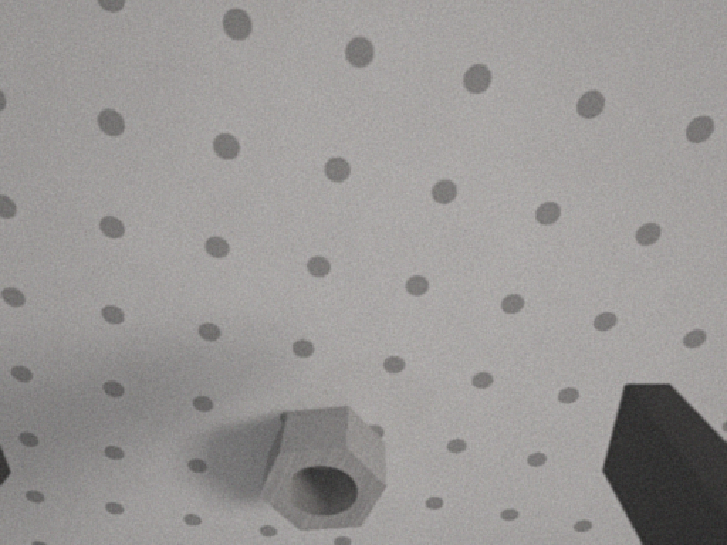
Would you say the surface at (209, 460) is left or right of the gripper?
Left
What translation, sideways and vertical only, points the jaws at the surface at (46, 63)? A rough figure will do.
59 mm to the left / 56 mm up
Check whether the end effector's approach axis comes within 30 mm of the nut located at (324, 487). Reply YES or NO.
NO
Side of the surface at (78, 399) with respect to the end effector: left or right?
Left
